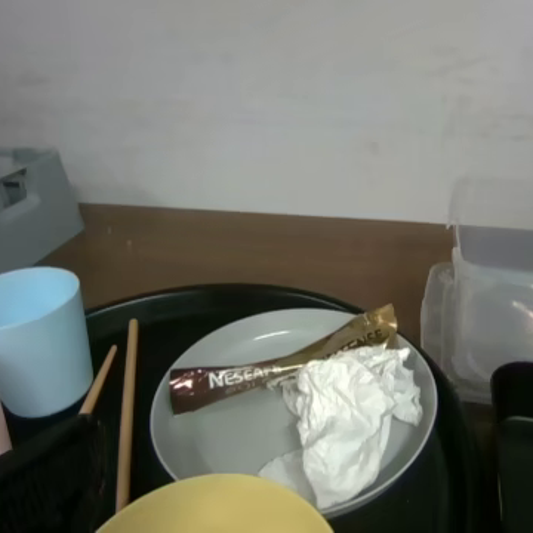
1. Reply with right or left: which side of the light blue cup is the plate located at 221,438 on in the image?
right
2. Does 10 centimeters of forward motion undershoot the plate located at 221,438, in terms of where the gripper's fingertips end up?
yes
